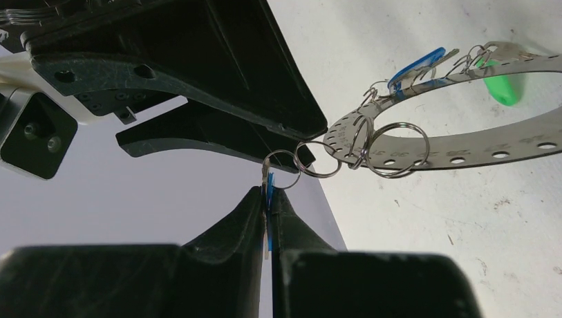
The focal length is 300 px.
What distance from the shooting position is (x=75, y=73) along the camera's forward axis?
12.3 centimetres

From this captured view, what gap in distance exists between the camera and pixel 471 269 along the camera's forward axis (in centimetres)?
32.4

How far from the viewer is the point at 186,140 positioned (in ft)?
0.60

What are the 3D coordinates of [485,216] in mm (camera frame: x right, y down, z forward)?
(196, 55, 285)

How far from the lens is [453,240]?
338 millimetres

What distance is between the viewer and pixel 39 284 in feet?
0.10

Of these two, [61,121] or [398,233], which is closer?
[61,121]

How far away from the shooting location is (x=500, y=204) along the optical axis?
0.871 feet

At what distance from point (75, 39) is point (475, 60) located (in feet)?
0.89

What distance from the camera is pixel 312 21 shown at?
19.23 inches

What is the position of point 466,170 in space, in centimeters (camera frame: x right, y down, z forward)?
(18.1, 1.1, 29.0)

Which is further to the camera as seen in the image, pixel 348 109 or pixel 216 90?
pixel 348 109

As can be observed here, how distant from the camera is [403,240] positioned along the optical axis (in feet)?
1.45

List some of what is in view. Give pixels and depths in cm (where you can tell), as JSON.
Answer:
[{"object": "green key", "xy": [502, 88], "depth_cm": 22.4}, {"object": "keyring", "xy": [426, 144]}]

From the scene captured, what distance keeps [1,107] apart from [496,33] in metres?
0.32

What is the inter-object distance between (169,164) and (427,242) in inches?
21.98

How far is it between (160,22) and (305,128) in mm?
80
